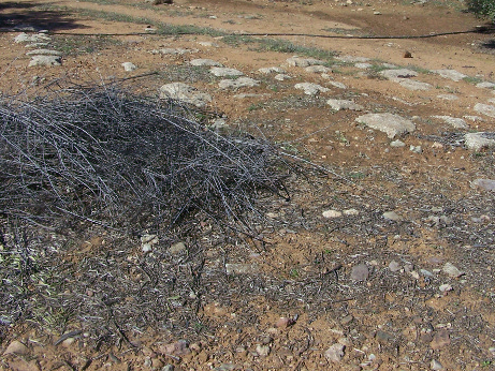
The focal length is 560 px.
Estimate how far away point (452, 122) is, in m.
5.582
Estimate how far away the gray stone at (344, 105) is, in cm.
571.9
